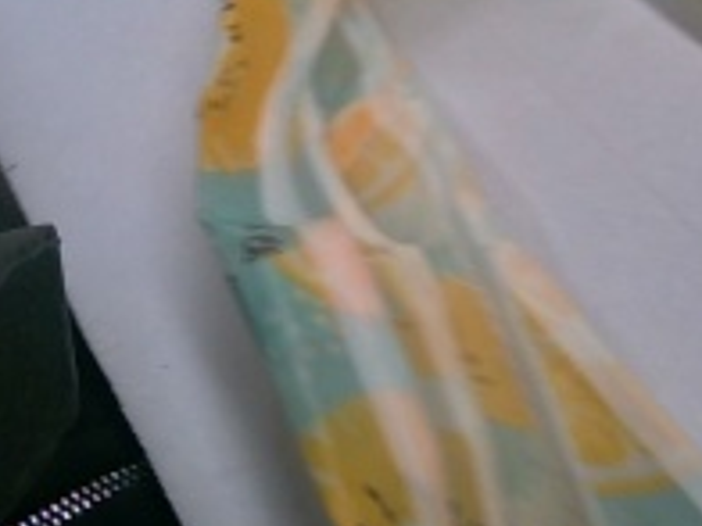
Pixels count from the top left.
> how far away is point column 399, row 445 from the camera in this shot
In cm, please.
10.0 cm
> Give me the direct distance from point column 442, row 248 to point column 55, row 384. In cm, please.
7.7 cm
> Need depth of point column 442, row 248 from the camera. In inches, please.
5.7 in
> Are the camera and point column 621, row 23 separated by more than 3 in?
yes
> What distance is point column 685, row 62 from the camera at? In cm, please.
16.3 cm
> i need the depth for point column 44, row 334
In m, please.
0.087 m
